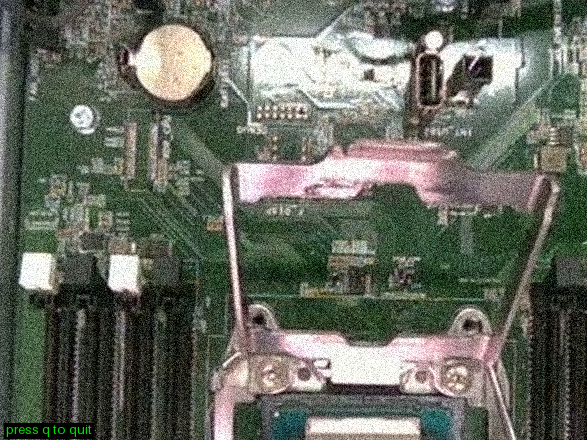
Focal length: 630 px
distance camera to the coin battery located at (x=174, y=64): 16.6 centimetres
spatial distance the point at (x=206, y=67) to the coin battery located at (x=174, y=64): 0.8 centimetres
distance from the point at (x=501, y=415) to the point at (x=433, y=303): 3.3 centimetres
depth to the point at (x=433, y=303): 16.4 centimetres
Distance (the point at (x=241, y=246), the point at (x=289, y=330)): 2.5 centimetres
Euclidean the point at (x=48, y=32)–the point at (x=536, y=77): 13.0 centimetres
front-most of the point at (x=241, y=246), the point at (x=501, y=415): the point at (x=501, y=415)
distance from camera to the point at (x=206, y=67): 16.6 centimetres
